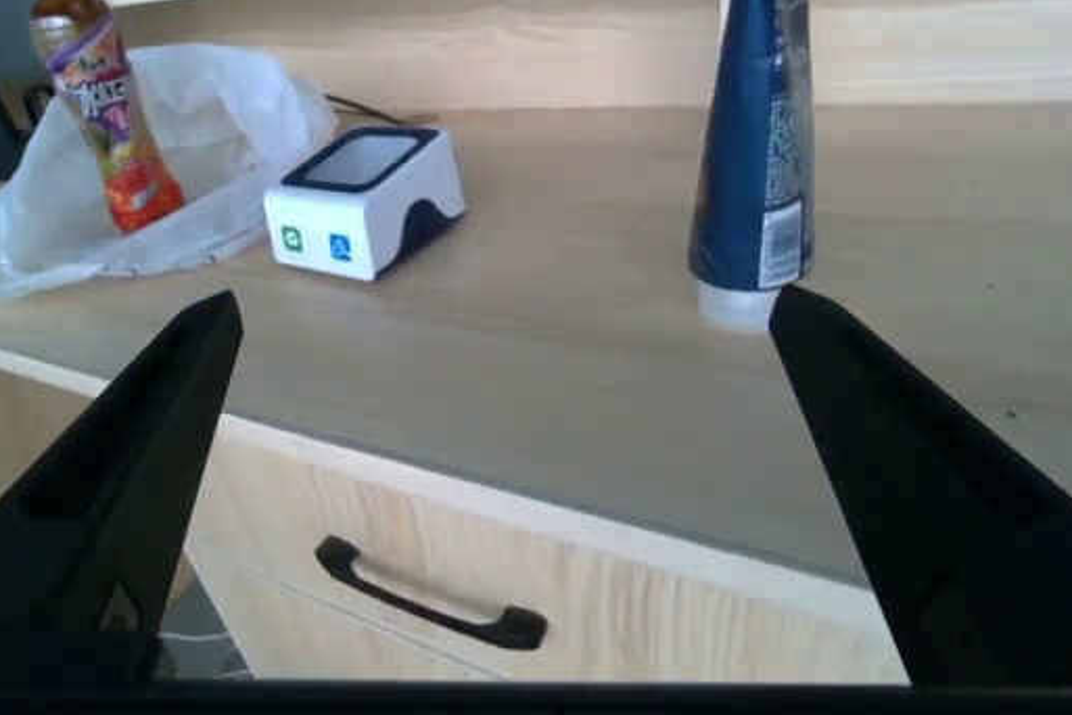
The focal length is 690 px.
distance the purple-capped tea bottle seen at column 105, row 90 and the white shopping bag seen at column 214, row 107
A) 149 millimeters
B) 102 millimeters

A

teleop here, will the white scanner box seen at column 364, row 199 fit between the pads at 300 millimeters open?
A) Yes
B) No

A

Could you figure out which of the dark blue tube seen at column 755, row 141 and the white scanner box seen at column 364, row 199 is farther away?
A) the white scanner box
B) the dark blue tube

A

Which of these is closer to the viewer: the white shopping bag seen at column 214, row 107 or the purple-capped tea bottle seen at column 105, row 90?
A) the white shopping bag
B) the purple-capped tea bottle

B

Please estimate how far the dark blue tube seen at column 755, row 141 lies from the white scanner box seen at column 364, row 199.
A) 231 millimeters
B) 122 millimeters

A

